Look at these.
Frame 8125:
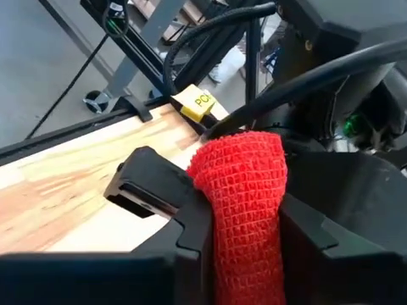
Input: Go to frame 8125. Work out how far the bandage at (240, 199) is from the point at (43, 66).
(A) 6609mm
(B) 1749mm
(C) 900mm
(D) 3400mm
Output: (B) 1749mm
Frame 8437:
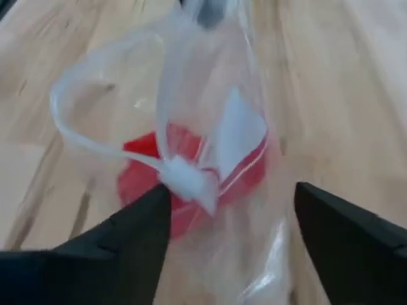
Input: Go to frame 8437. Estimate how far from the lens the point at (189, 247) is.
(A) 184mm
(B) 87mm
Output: (A) 184mm
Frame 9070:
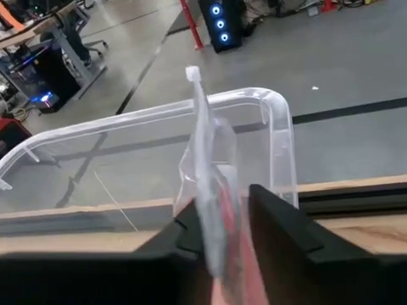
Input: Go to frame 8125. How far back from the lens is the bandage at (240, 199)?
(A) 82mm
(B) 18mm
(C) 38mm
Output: (A) 82mm
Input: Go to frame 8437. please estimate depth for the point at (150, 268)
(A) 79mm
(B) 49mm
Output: (A) 79mm
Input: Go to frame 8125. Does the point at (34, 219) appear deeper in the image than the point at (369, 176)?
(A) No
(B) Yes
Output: (B) Yes
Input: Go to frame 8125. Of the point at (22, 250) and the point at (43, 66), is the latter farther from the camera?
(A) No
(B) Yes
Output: (B) Yes
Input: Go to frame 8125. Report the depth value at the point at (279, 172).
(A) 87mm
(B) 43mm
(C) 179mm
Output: (A) 87mm
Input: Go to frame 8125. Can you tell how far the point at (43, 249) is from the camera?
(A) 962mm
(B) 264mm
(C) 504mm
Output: (B) 264mm
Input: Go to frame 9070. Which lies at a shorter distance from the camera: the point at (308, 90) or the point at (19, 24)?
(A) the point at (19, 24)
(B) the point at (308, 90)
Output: (B) the point at (308, 90)
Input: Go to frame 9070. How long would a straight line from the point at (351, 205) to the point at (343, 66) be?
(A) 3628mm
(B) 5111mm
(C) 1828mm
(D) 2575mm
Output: (C) 1828mm
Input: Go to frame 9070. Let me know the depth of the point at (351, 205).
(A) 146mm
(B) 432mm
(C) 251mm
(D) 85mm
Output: (C) 251mm
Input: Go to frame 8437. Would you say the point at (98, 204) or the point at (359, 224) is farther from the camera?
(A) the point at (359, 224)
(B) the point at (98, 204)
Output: (B) the point at (98, 204)
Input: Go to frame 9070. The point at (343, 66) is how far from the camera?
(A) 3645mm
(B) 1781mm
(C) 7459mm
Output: (B) 1781mm
